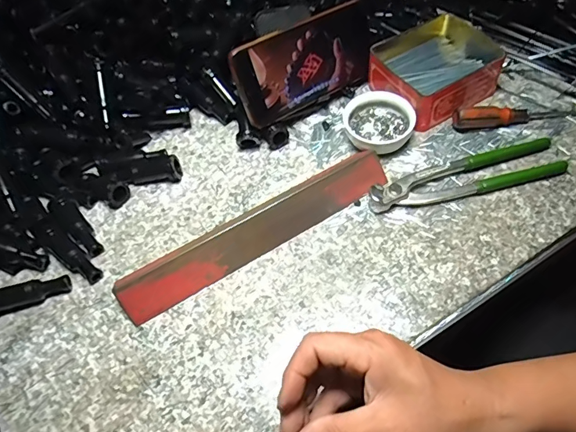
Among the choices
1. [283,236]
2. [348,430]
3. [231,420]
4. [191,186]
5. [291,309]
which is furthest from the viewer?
[191,186]

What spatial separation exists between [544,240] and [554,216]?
31 mm

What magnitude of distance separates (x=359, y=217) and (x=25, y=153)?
332 millimetres

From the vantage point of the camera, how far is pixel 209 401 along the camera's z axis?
13.09 inches

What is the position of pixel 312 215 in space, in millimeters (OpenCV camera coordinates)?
(25, 0, 412)

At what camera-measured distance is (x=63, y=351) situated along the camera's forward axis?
0.37 meters

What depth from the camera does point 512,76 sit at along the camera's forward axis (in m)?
0.50

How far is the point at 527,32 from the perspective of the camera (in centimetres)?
50.6

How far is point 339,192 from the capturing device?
1.370 feet

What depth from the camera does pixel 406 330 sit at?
0.34m

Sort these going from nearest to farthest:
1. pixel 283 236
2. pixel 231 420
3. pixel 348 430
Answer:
pixel 348 430 → pixel 231 420 → pixel 283 236

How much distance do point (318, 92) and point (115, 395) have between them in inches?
13.60

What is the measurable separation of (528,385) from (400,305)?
0.393 feet

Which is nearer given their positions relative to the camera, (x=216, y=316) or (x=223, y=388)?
(x=223, y=388)

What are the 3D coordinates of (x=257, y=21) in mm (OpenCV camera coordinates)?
(-26, -184, 436)

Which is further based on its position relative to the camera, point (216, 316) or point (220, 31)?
point (220, 31)

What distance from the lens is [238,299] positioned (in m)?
0.38

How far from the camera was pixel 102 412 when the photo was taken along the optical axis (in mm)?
340

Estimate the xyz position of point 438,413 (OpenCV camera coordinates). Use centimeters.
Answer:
(8.3, 10.9, 22.8)

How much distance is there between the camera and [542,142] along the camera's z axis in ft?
1.40

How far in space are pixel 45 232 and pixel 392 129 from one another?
341mm

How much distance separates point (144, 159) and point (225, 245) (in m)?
0.14

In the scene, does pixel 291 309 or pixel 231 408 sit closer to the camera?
pixel 231 408
